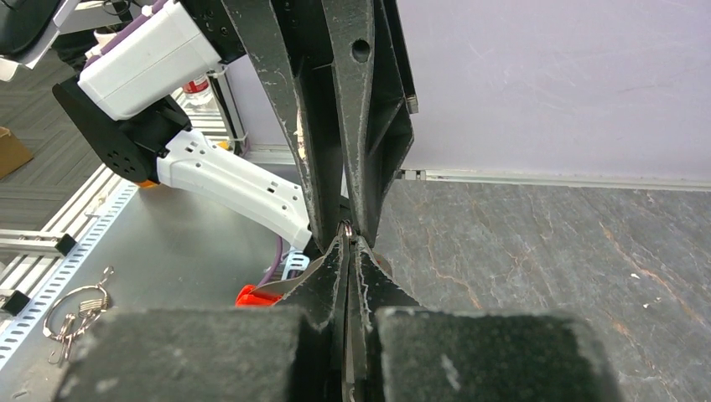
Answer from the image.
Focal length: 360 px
The distance between the lens and pixel (603,317) is 48 centimetres.
Pixel (602,276) has a depth from the camera of 52 centimetres.
Between pixel (574,378) and pixel (339,238), the one that comes first in depth is pixel (574,378).
Pixel (321,177) lies at roughly 16 centimetres from the camera.
